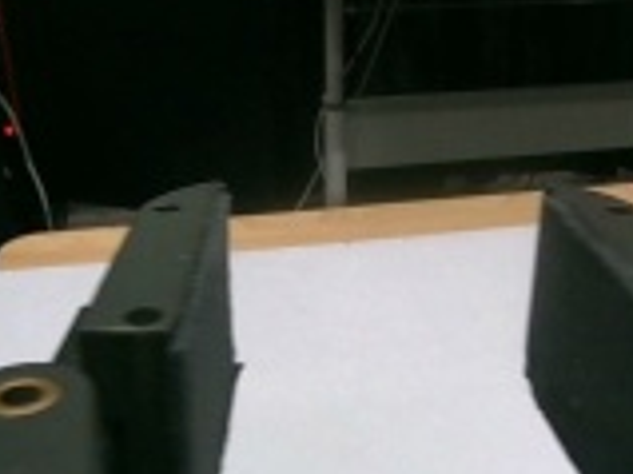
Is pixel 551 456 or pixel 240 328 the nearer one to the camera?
pixel 551 456

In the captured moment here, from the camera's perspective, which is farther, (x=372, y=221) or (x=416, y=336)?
(x=372, y=221)

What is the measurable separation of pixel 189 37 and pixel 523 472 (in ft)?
6.420

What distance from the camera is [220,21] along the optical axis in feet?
6.968

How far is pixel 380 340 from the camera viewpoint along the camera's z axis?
380 mm

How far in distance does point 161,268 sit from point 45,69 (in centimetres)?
218.6

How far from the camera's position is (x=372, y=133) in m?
1.932

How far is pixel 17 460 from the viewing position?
0.214 feet

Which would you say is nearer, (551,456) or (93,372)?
(93,372)

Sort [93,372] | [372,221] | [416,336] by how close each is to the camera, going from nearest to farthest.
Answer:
[93,372] → [416,336] → [372,221]

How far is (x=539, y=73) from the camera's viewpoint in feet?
7.414

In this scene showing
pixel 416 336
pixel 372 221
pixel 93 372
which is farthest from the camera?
pixel 372 221

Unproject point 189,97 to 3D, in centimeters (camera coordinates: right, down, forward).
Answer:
(-31.4, -34.1, 217.4)

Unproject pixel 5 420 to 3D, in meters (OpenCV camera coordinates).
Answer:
(-0.025, 0.015, 0.070)

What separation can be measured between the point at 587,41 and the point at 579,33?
3.0 centimetres

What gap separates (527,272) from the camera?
441 mm

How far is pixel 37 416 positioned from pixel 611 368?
0.190 feet

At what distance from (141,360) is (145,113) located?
2167 mm

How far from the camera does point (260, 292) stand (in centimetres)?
42.8

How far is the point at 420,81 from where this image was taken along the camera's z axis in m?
2.260

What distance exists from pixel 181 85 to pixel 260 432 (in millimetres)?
1925

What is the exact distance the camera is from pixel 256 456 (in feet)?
0.996

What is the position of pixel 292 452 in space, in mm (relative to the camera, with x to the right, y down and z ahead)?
(-8, 77, 305)
